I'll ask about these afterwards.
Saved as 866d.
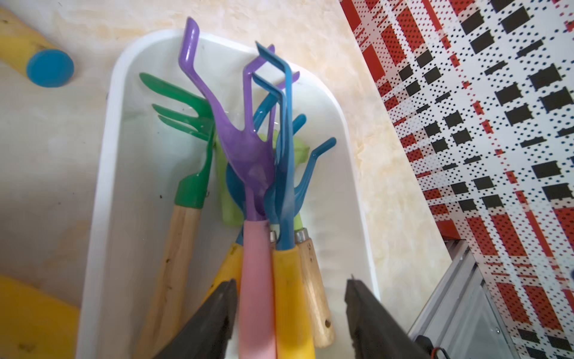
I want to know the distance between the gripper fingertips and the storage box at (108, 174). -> 96 mm
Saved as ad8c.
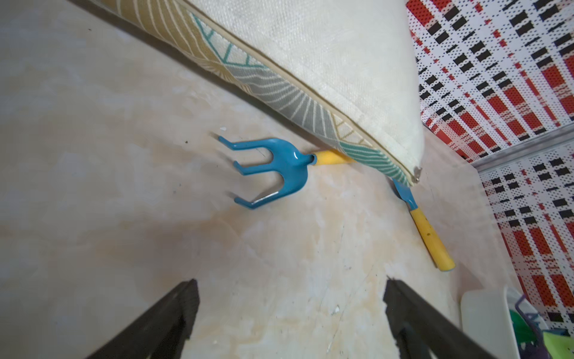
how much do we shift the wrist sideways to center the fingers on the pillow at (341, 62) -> Right: 41 mm
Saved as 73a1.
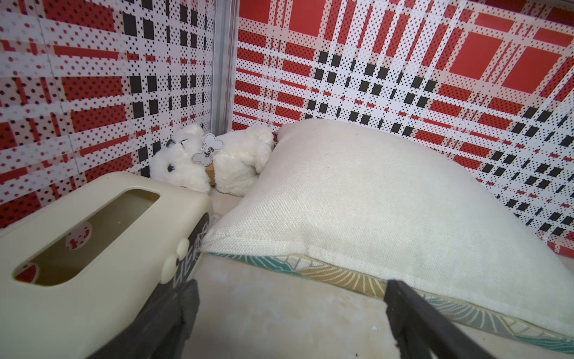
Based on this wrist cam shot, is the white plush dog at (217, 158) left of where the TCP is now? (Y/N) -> Y
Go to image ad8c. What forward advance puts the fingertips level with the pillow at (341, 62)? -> 116 mm
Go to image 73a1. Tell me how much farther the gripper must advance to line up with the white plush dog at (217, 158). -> 264 mm
